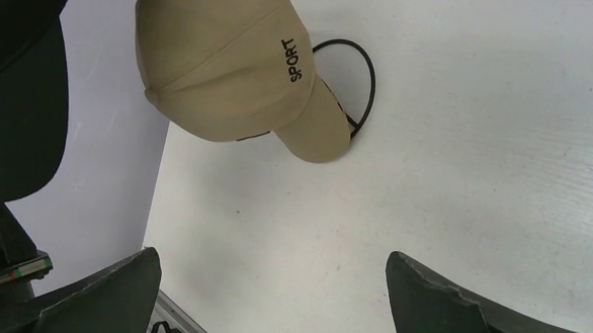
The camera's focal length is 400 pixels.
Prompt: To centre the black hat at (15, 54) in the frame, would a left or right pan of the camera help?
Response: left

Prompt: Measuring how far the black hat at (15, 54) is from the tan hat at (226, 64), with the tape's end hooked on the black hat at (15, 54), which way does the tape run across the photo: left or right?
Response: right

